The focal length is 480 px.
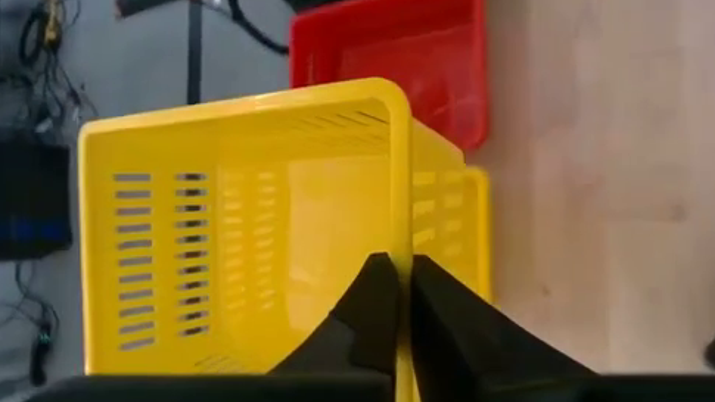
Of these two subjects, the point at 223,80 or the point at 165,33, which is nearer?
the point at 223,80

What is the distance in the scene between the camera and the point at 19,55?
88.83 inches

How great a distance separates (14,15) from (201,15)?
1.244 meters

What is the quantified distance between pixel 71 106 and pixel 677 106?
7.793 ft

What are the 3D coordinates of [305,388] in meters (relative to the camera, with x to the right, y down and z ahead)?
(-0.004, 0.014, 0.035)

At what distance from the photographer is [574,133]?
32.4 cm

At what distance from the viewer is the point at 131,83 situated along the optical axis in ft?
6.261

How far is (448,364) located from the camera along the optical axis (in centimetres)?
7.2

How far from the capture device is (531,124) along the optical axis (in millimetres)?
338

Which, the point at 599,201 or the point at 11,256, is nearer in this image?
the point at 599,201

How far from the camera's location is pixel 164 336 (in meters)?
0.186

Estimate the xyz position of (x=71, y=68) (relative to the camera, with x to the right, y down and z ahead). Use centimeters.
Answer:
(-128.1, -59.5, 213.6)

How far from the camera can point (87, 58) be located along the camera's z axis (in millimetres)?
2078

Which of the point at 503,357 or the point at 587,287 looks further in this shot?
the point at 587,287

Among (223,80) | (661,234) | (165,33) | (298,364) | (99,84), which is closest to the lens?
(298,364)

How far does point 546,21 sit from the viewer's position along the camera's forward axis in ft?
1.100

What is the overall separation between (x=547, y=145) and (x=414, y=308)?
0.907ft

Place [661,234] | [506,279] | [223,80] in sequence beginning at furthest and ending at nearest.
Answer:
[223,80] → [506,279] → [661,234]

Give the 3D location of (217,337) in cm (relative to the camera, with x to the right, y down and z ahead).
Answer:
(-5.9, 5.8, 20.2)

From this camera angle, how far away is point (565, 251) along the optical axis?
325 mm

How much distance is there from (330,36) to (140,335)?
0.897ft

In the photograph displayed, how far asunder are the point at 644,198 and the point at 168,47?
6.050 feet

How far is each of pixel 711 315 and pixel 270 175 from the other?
27.5 cm
